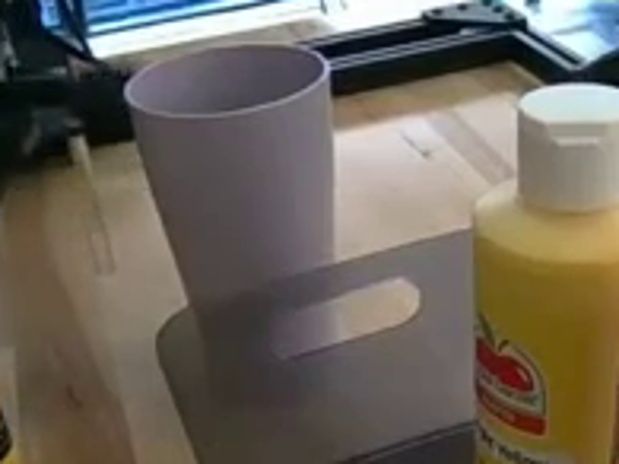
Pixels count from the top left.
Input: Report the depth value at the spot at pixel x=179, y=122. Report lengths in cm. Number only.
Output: 36.8
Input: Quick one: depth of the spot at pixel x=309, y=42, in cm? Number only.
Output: 78.0
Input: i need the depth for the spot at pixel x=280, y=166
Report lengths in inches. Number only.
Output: 15.0
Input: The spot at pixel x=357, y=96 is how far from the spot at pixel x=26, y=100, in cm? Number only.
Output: 31.7
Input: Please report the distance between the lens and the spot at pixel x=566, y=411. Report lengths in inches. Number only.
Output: 9.9
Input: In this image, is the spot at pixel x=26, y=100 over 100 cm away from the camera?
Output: nope
